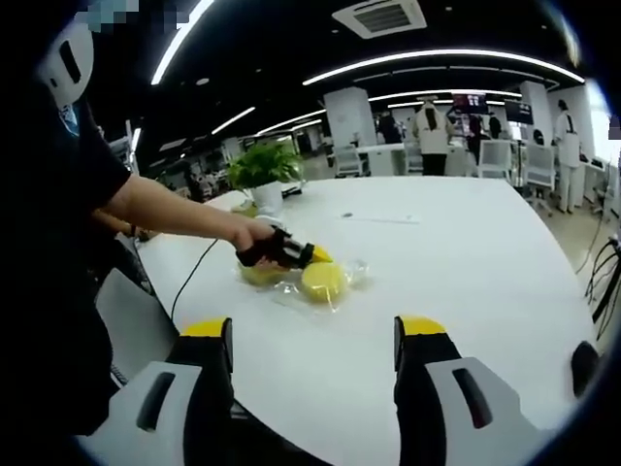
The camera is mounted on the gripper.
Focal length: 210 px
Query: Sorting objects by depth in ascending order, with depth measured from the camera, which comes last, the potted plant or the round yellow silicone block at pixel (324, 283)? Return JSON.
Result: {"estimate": "the potted plant"}
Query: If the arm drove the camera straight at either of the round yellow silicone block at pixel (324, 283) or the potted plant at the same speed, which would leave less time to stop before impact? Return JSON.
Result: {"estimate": "the round yellow silicone block"}
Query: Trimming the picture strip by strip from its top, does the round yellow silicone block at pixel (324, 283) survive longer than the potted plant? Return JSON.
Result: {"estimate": "yes"}
